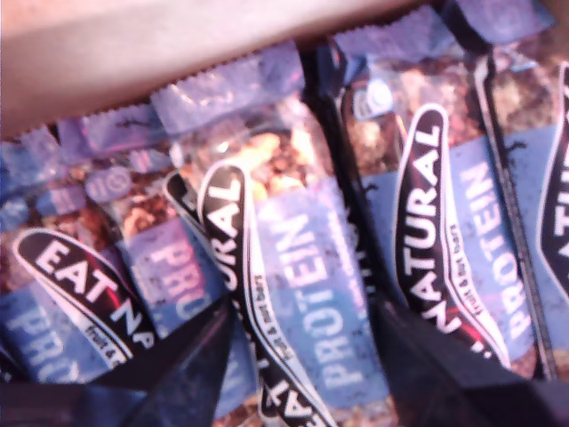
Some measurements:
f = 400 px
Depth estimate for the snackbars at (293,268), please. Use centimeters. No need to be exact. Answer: 11 centimeters.
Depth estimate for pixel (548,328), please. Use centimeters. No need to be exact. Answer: 12 centimeters.
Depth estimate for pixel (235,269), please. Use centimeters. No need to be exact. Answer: 11 centimeters.
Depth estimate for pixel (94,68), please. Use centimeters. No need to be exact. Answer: 8 centimeters.
